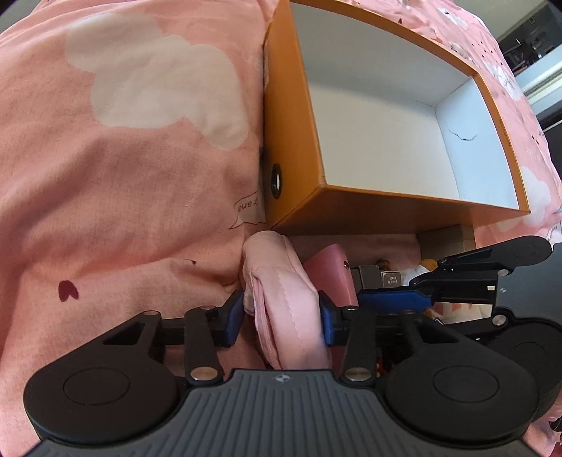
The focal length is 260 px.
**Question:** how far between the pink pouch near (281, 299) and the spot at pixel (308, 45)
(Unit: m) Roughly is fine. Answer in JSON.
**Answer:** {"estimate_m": 0.28}

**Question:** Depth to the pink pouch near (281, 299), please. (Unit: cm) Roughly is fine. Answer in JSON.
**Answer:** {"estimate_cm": 13}

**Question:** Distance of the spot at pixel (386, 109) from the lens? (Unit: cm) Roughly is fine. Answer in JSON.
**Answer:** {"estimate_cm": 32}

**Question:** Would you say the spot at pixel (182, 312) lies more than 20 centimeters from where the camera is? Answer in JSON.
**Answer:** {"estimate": false}

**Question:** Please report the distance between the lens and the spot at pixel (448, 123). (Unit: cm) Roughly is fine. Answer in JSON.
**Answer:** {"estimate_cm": 33}

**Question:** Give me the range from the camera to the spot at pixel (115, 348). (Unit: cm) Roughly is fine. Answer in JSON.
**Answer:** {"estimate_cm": 6}

